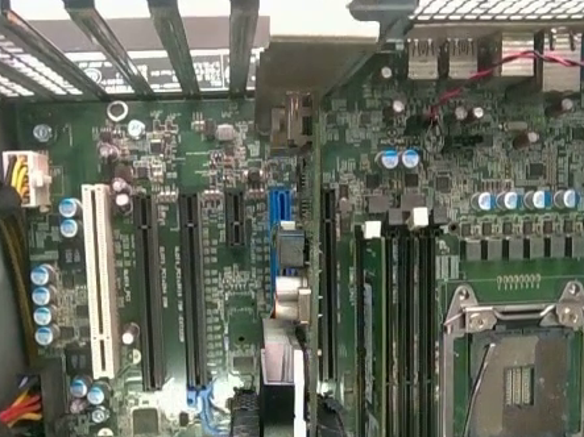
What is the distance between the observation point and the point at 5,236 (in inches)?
8.43

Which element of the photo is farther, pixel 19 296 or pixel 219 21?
pixel 19 296

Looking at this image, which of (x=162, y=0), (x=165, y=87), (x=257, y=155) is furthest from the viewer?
(x=257, y=155)

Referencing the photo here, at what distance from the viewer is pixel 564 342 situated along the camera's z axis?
0.848 feet

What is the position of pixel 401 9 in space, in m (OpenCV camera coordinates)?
(0.028, -0.053, 0.136)

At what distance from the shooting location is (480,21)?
21.3cm

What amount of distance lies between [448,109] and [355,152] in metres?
0.047

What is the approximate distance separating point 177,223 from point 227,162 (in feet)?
0.118

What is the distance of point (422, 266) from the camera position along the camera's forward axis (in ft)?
0.807

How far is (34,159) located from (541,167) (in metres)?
0.229

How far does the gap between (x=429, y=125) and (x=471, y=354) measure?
112 mm

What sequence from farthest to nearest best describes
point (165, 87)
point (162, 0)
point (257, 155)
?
point (257, 155) > point (165, 87) > point (162, 0)

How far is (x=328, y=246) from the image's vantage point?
0.790 ft

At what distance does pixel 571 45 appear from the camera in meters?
0.225

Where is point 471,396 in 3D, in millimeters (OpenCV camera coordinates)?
(87, 87, 253)

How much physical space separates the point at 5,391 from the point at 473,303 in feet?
0.714

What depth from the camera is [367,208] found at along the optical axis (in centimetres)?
24.4

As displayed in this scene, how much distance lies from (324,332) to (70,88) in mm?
154

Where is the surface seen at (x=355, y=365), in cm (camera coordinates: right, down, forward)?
(3.0, 7.0, 24.5)

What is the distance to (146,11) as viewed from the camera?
13.4 centimetres

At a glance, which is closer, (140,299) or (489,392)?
(140,299)

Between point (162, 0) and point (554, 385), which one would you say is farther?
point (554, 385)

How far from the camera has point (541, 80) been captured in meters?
0.225
